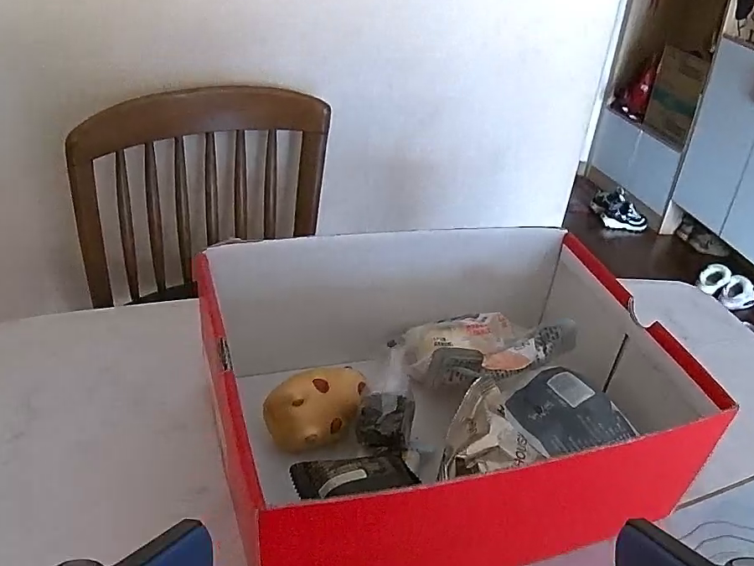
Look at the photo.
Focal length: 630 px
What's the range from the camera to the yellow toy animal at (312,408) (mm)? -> roughly 372 mm
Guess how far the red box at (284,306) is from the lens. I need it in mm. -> roughly 420 mm
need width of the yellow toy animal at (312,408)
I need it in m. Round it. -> roughly 0.06 m
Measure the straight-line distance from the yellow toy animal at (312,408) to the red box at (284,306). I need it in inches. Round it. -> roughly 3 in
